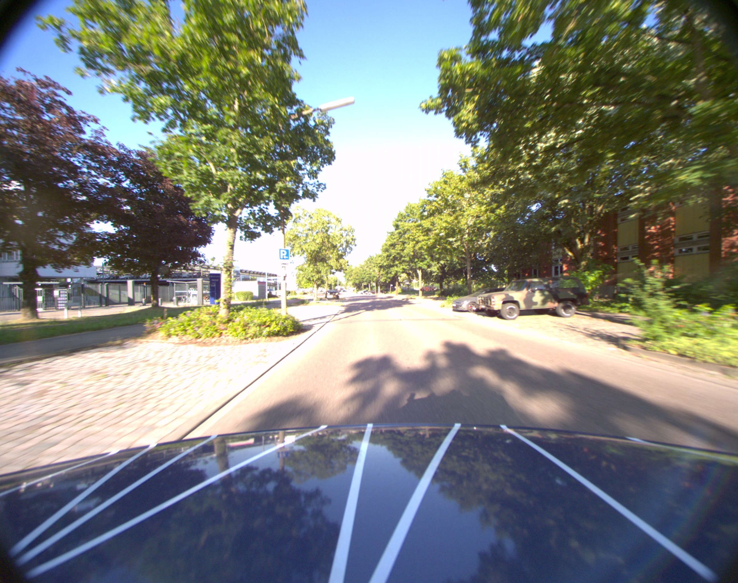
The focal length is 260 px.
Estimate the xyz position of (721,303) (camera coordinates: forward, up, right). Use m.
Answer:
(9.22, -0.33, 12.48)

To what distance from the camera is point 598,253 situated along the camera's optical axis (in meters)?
25.4

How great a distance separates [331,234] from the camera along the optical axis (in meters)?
24.8

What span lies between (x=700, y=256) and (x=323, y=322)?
1019 inches

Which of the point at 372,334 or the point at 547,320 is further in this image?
the point at 547,320

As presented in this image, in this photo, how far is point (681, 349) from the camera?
5224 mm

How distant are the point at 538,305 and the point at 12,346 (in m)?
18.3

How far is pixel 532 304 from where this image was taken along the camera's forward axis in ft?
39.5

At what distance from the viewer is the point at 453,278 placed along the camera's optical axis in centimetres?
4554

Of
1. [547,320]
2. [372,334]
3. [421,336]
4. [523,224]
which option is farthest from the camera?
[523,224]

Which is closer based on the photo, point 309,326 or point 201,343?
point 201,343

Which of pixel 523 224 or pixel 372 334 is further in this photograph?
pixel 523 224

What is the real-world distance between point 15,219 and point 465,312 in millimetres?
24234

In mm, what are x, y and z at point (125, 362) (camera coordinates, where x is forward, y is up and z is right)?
(6014, -1589, -5684)

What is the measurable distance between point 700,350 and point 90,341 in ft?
50.1

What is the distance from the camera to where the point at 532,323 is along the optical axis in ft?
39.0

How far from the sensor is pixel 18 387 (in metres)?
4.58

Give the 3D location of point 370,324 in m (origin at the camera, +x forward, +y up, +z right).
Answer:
(12.31, -1.44, -0.01)

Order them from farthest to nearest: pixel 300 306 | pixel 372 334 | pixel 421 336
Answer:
pixel 300 306 > pixel 372 334 > pixel 421 336

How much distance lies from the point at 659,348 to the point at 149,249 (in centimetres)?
2299

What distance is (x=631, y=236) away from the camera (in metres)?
22.9

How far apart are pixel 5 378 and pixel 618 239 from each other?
119ft

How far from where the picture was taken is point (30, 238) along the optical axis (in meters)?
11.3
